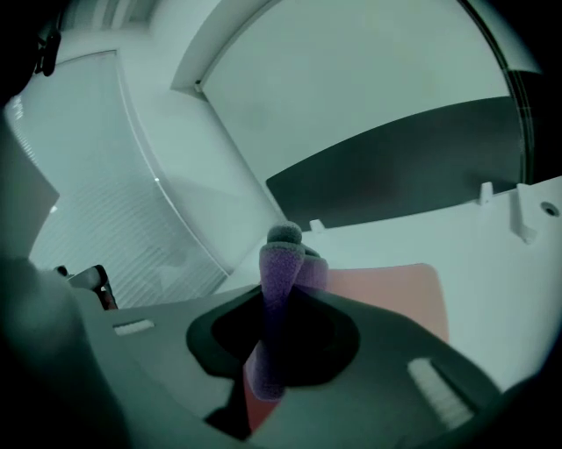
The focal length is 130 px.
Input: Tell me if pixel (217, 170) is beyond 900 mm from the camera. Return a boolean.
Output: false
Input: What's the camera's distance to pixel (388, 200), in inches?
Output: Roughly 11.5 in.
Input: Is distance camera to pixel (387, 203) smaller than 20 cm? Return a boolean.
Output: false
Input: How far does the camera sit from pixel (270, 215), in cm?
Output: I'd say 82.9 cm.
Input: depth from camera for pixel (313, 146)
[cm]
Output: Depth: 50.6 cm.
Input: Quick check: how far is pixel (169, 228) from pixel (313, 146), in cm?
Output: It comes to 68.9 cm.
